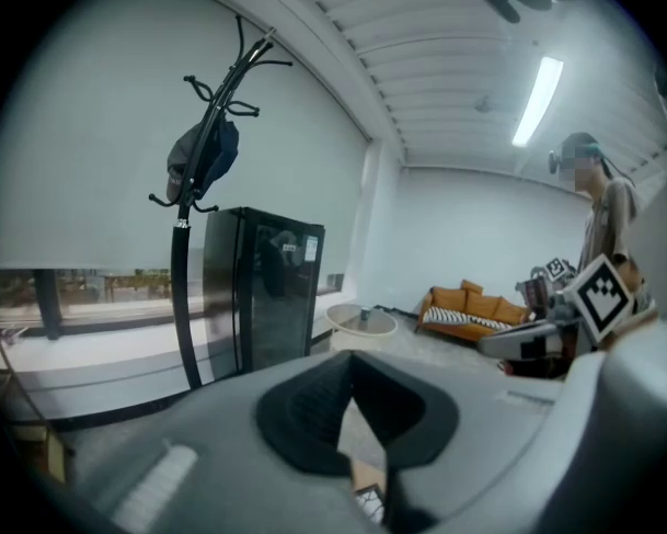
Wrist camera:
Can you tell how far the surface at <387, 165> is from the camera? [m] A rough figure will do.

~2.00 metres

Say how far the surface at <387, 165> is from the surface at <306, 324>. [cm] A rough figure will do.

~226 centimetres

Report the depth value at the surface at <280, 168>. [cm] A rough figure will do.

~105 centimetres

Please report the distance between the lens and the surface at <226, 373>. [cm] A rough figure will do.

~58 centimetres

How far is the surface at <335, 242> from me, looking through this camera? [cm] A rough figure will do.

~176 centimetres

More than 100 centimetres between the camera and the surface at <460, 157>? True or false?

true

